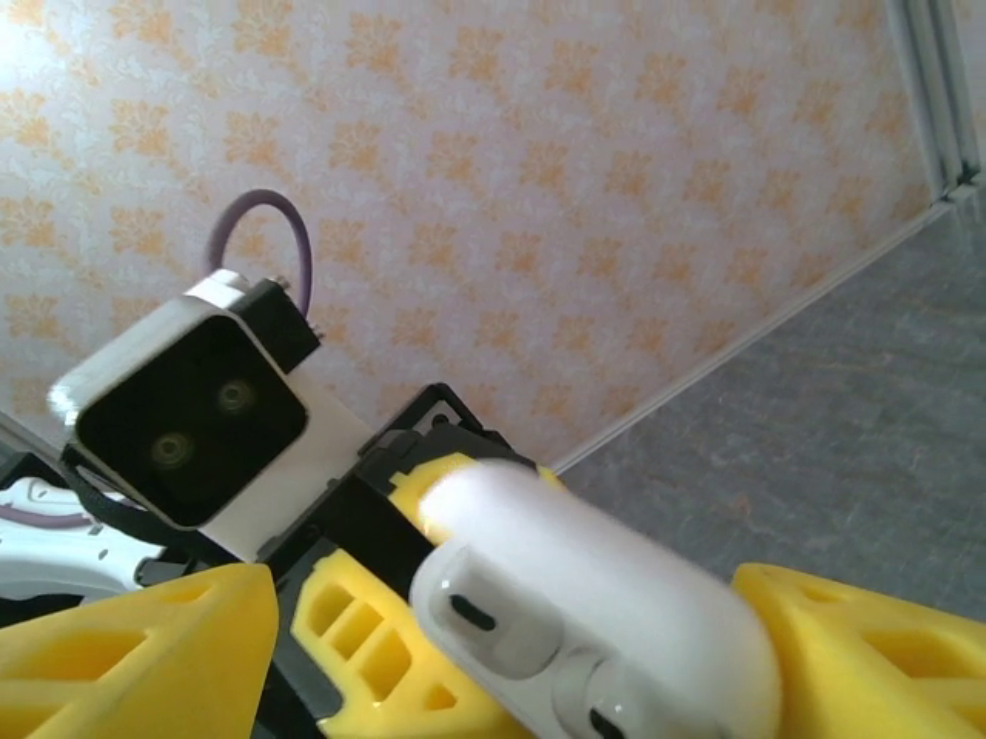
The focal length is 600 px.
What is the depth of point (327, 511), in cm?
16.3
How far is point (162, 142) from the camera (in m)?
0.55
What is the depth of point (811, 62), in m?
0.63
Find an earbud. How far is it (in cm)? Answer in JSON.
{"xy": [504, 627], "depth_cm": 9.2}
